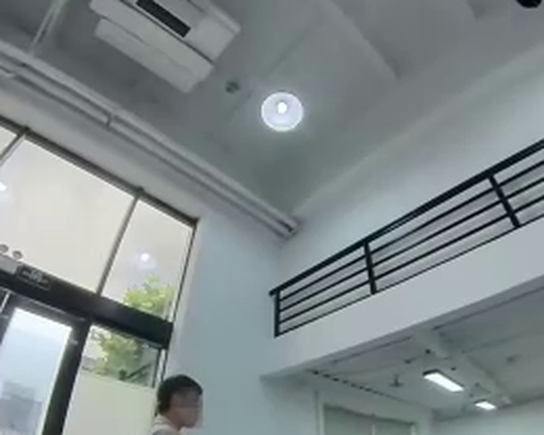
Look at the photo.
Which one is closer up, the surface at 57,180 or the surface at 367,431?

surface at 57,180

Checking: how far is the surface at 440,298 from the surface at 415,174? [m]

1.85

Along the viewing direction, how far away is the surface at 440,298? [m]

2.58

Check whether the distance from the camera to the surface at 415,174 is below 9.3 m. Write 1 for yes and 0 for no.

1

